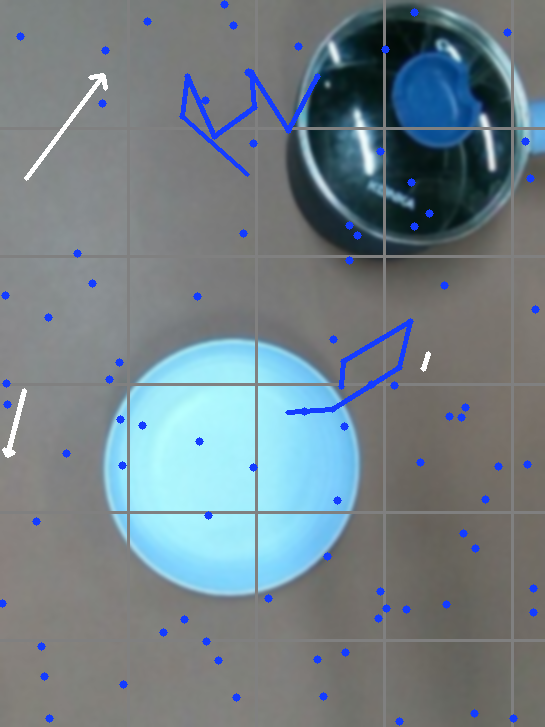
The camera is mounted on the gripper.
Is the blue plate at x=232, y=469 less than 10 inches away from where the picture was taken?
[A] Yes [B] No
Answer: B
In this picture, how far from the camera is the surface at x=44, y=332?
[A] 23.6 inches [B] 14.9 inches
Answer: A
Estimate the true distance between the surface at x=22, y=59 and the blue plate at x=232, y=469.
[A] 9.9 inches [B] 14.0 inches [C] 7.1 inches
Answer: B
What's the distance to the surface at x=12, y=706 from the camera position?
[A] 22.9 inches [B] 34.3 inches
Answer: A
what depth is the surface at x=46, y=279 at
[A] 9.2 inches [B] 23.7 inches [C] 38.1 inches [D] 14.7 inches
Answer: B
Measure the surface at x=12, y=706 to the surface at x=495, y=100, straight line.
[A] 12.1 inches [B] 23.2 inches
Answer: B
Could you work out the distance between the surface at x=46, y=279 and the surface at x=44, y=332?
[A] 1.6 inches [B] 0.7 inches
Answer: A
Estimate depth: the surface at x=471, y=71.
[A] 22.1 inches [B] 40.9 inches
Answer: A
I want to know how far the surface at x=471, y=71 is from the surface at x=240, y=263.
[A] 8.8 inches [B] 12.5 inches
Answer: A
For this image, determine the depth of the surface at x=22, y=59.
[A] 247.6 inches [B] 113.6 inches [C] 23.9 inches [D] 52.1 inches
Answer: C
